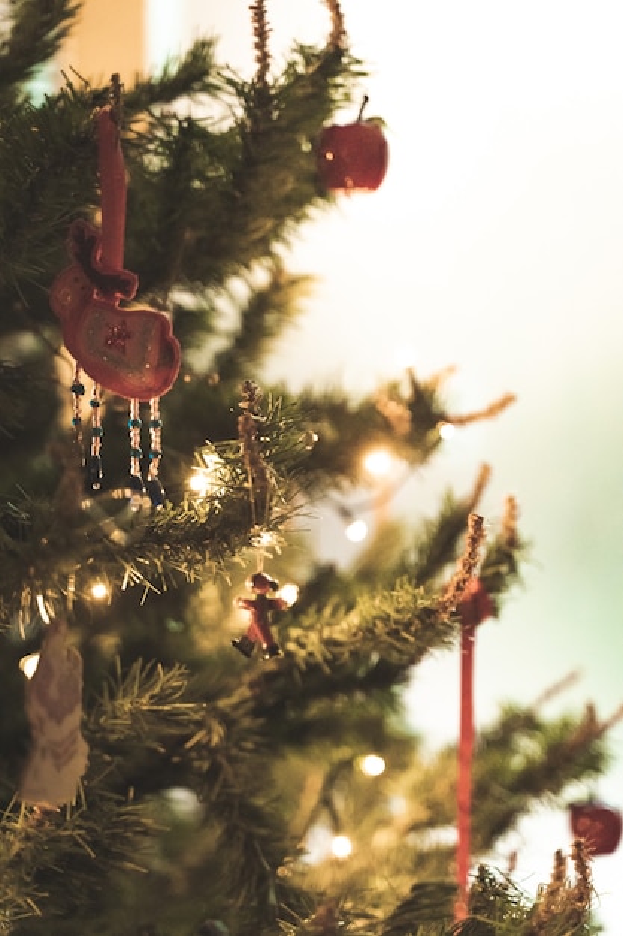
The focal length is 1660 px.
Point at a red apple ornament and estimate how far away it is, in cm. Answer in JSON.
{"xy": [353, 156], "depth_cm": 80.6}
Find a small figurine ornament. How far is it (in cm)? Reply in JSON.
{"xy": [260, 616], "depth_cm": 74.2}
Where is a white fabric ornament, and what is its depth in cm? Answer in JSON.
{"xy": [54, 724], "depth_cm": 67.7}
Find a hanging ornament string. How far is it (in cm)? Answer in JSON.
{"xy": [465, 766], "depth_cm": 81.1}
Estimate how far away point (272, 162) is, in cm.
77.7
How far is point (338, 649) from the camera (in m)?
0.813
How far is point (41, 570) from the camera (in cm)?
61.5
